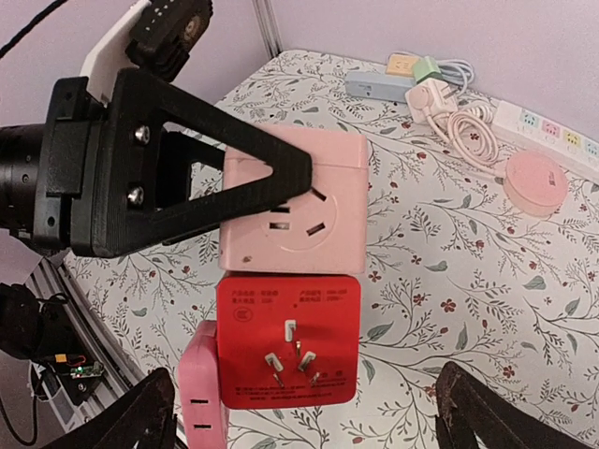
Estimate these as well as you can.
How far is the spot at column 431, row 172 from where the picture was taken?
approximately 0.431 metres

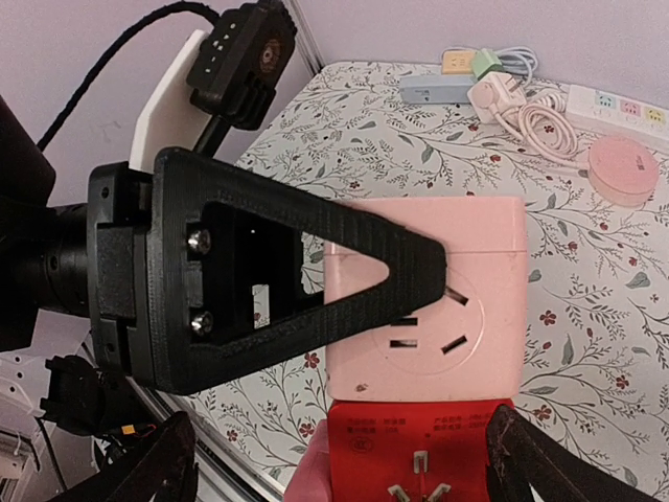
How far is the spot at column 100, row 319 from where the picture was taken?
approximately 0.086 metres

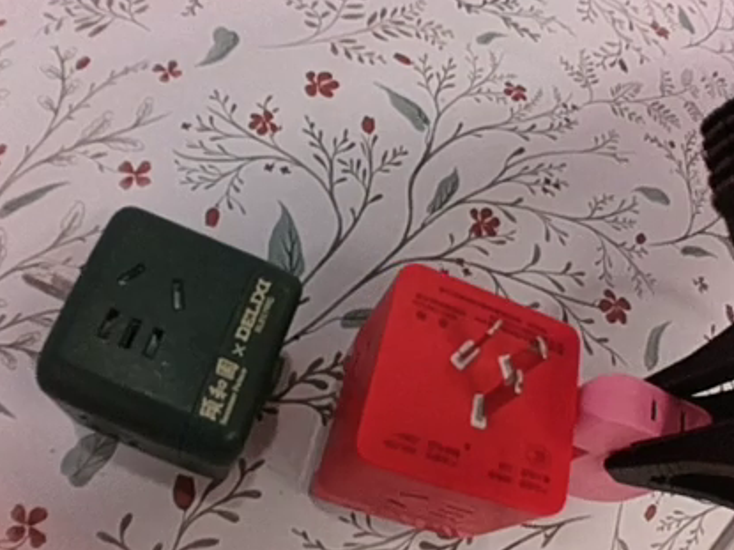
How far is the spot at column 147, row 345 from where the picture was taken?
approximately 0.142 metres

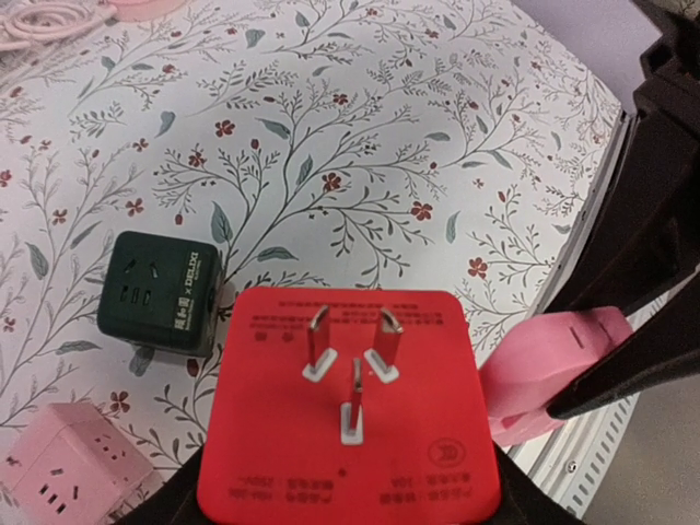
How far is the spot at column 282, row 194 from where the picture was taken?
approximately 0.264 metres

